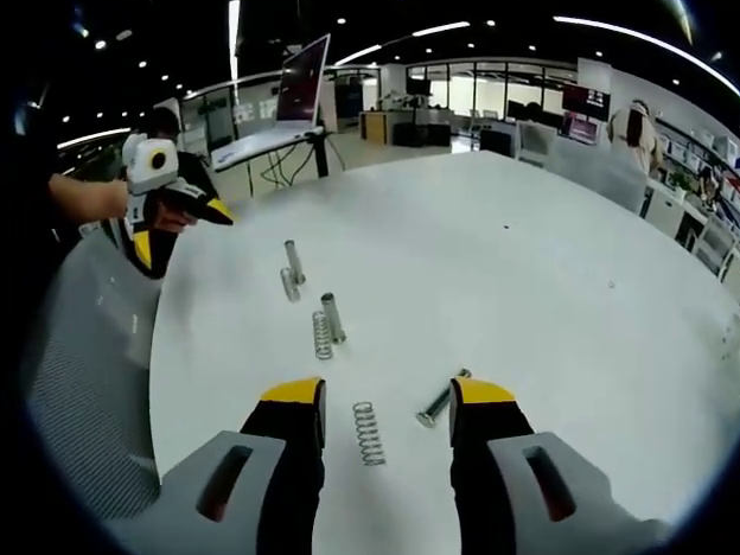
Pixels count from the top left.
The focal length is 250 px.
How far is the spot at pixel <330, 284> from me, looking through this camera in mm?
313
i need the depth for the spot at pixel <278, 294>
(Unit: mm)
303
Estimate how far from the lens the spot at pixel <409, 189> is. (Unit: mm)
556
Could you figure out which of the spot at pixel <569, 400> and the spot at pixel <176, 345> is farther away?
spot at pixel <176, 345>
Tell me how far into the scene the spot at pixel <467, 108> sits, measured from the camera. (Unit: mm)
4461
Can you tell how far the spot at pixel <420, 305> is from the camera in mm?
273
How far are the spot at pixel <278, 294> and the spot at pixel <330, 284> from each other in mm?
68
